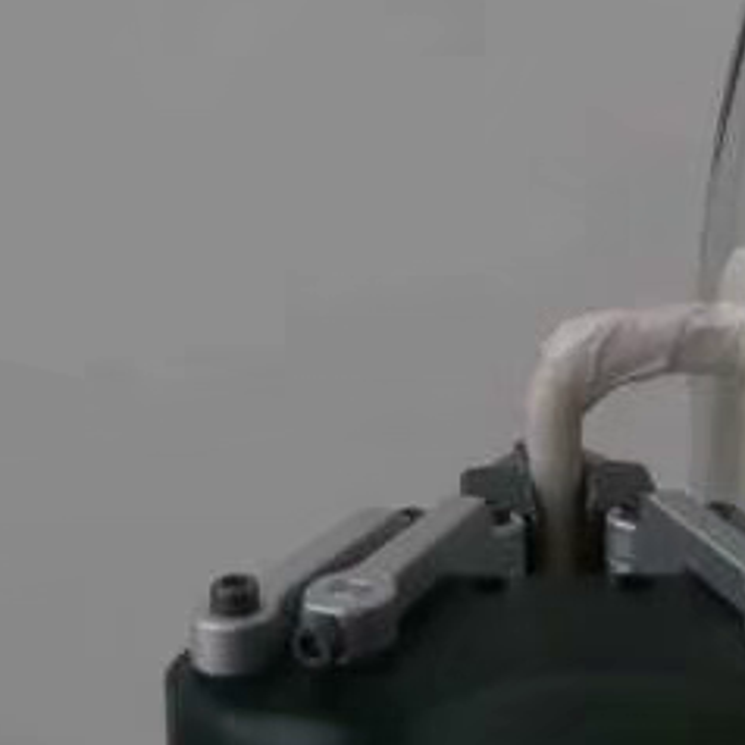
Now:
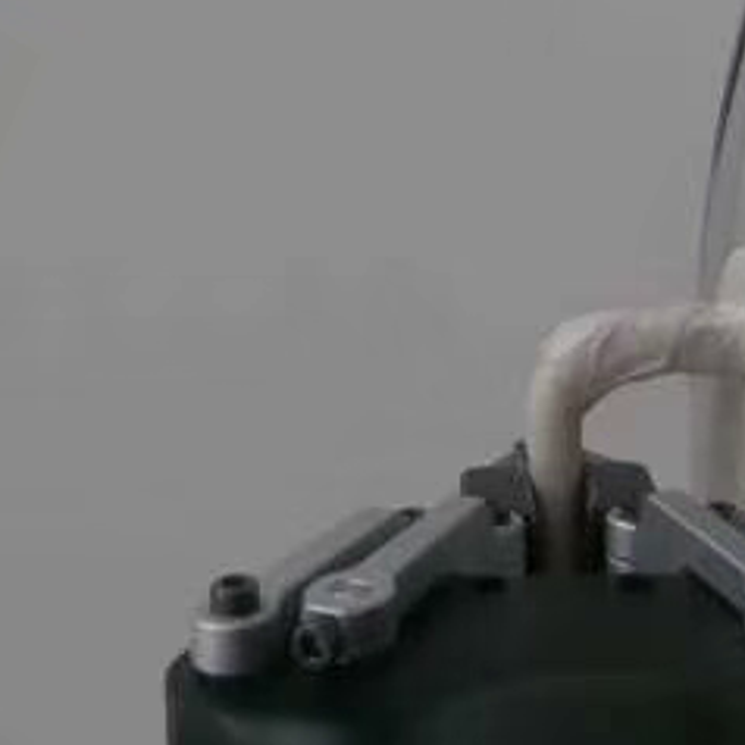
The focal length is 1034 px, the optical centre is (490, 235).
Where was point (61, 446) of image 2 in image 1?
[173, 371]
